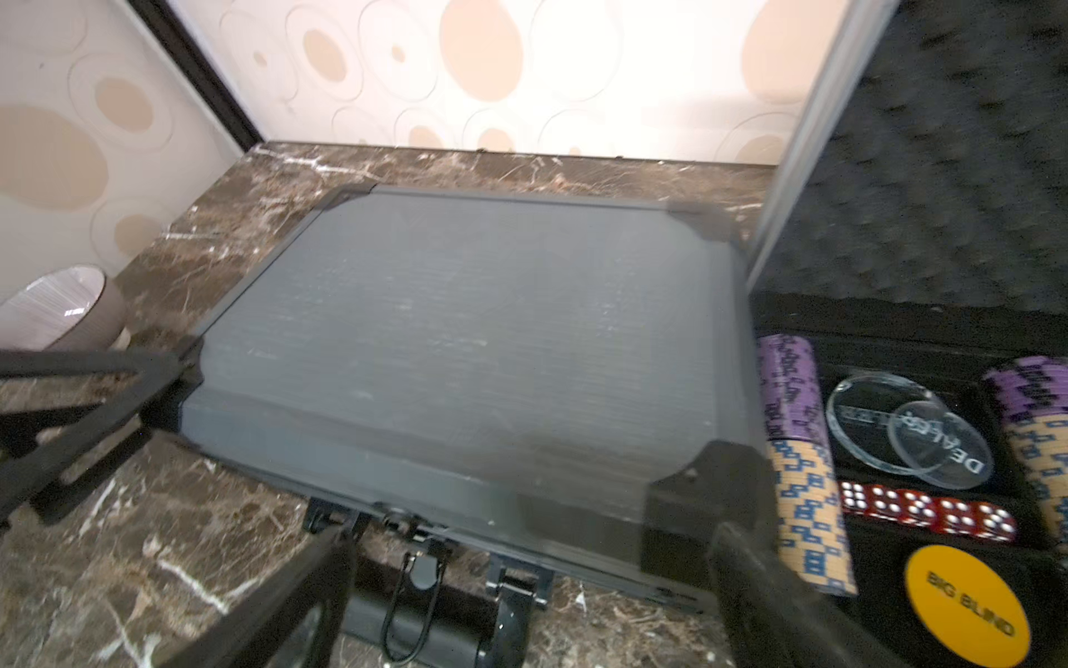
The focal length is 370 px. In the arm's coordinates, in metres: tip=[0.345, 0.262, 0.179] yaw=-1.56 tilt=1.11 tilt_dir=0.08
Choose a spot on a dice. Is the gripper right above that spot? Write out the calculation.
Dice: at (954, 513)
Going straight down, the gripper lands at: (573, 594)
Error right in the picture: about 0.214 m
Error up in the picture: about 0.034 m
Picture right, in the arm's axes = (cos(yaw), sin(yaw)) = (cos(-1.56), sin(-1.56)) = (0.011, -1.000)
Picture up, in the arm's axes = (-sin(yaw), cos(yaw)) = (1.000, 0.011)
Move = error right * picture right + error up * picture up = 0.214 * (0.011, -1.000) + 0.034 * (1.000, 0.011) = (0.036, -0.214) m
Goal = tip + move = (0.345, 0.262) + (0.036, -0.214) = (0.381, 0.048) m
Length of the move = sqrt(0.036^2 + (-0.214)^2) = 0.217 m
Lined up (within 0.02 m)? 0.217 >= 0.02, so no
